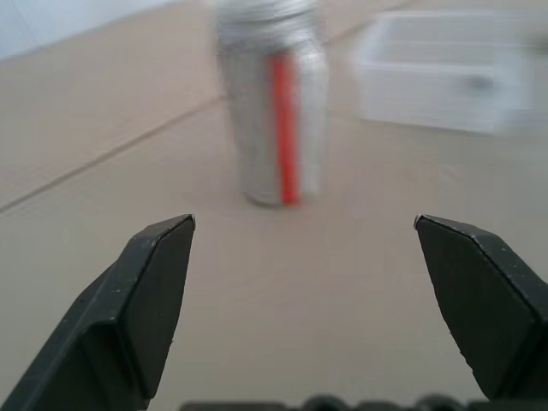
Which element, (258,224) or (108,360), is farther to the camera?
(258,224)

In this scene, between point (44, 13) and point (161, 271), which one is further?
point (44, 13)

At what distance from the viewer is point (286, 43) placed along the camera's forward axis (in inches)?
5.64

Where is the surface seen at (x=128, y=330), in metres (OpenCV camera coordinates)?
(-0.026, 0.023, 0.060)

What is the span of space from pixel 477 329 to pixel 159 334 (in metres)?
0.07

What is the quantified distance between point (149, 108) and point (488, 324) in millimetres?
306

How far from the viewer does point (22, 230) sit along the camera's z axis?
0.21 metres

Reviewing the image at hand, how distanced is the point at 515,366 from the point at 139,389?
73 millimetres

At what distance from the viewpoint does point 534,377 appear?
6.1cm

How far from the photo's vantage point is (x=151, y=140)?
266 millimetres

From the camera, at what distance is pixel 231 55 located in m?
0.15

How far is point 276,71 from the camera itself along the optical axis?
5.89 inches

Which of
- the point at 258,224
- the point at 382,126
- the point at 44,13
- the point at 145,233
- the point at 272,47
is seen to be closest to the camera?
the point at 145,233

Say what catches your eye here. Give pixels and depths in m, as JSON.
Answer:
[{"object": "jar", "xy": [271, 111], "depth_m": 0.162}]

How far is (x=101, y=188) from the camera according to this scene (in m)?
0.23

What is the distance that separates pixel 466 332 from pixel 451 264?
0.02m

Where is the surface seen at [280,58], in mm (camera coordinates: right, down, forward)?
(3, -64, 146)

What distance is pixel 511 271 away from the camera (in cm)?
6.7
